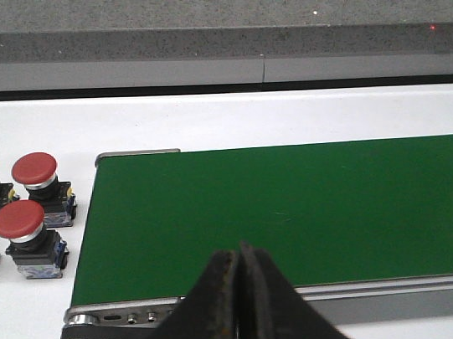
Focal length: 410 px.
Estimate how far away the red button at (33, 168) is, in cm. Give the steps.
Real size ≈ 3.7 cm
Opposite edges: (12, 168), (55, 168)
Apparent size = 55 - 12 = 43 px
Distance = focal length * real size / apparent size = 410 * 3.7 / 43 = 35.3 cm
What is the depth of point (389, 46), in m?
0.542
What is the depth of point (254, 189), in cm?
36.0
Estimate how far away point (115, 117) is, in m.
0.533
